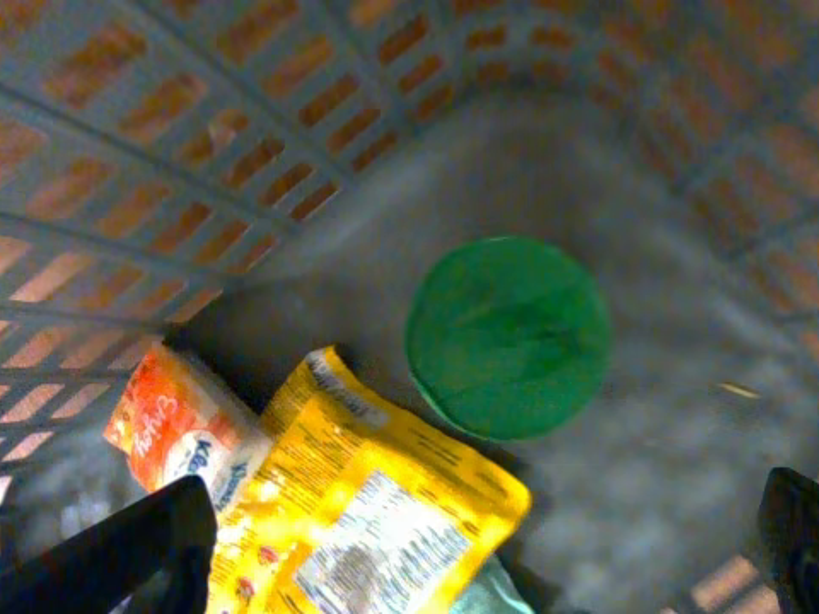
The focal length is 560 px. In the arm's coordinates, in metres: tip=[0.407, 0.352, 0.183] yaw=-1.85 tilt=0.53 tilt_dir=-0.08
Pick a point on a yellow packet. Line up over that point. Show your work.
Yellow packet: at (374, 514)
Spot straight below the gripper: (520, 426)
Error right in the image ≈ -0.066 m
Error up in the image ≈ -0.046 m
Image right, in the arm's axes = (cos(yaw), sin(yaw)) = (cos(-1.85), sin(-1.85)) = (-0.276, -0.961)
Image up, in the arm's axes = (-sin(yaw), cos(yaw)) = (0.961, -0.276)
Move = error right * image right + error up * image up = -0.066 * (-0.276, -0.961) + (-0.046) * (0.961, -0.276) = (-0.026, 0.076) m
Target = tip + move = (0.407, 0.352) + (-0.026, 0.076) = (0.381, 0.428) m
Distance to move = sqrt((-0.026)^2 + 0.076^2) = 0.080 m
Already lined up (within 0.02 m)? 0.080 >= 0.02, so no
